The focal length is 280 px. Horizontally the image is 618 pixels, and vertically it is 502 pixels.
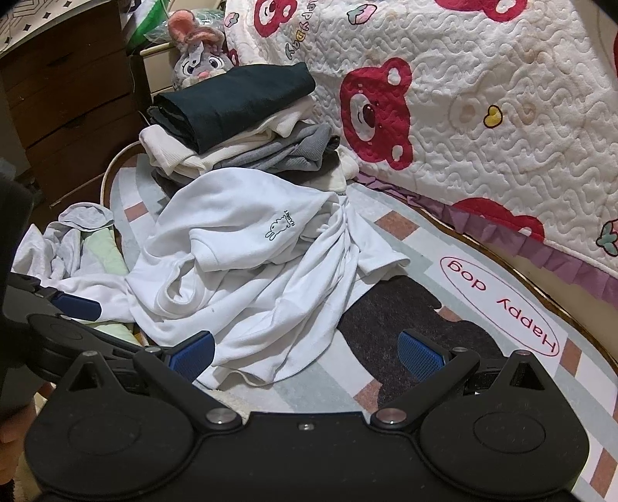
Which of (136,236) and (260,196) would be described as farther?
(136,236)

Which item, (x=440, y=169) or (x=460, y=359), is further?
(x=440, y=169)

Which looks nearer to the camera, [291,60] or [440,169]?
[440,169]

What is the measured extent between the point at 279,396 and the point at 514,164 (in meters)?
0.502

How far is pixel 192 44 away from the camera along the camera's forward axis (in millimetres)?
636

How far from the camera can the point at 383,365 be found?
0.349 m

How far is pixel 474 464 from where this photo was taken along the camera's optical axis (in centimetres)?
3.8

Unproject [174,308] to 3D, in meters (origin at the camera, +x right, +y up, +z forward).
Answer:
(-0.160, -0.051, 0.329)

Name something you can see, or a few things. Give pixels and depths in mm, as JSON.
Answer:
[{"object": "quilted bear-print bedspread", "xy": [483, 116], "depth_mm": 367}]

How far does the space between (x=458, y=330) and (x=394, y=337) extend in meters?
0.104

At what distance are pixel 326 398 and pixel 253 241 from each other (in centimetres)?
22.4

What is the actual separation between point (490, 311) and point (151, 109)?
2.384 feet

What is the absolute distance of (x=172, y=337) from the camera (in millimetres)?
328

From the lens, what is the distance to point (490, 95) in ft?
1.093

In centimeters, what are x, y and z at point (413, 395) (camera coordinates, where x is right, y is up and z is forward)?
(2.8, -3.3, 6.4)

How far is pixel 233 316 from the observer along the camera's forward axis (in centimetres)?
36.7

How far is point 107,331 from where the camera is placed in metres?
0.346

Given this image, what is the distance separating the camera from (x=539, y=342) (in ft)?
1.128
